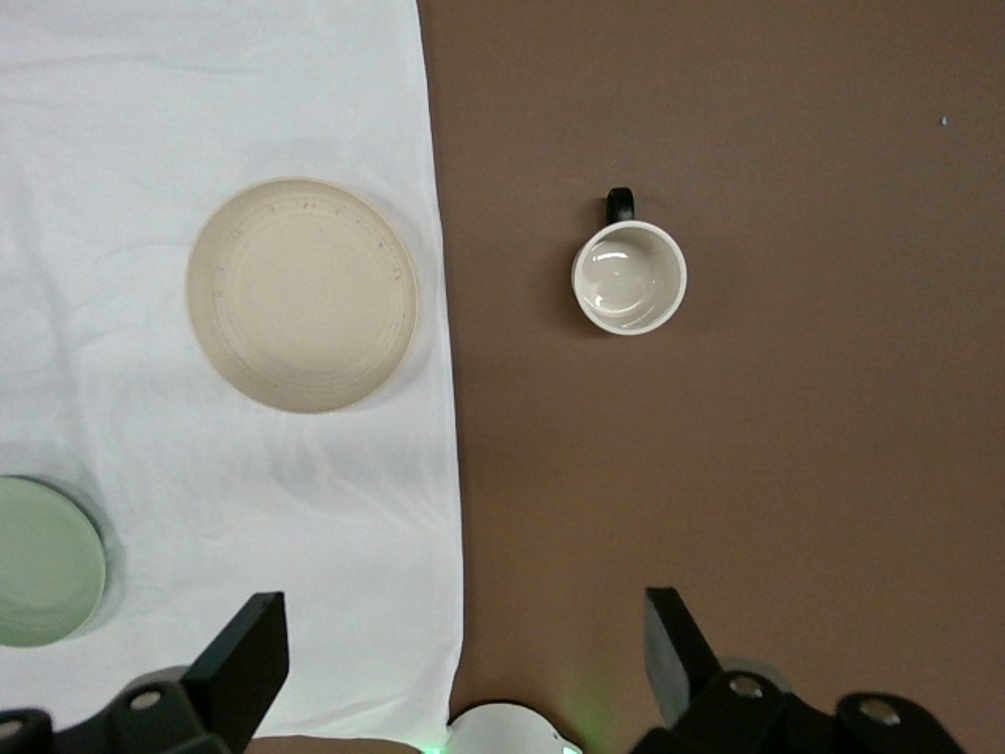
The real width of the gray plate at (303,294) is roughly 224 mm.
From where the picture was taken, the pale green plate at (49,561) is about 664 mm away.
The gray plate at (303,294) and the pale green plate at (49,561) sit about 424 mm from each other.
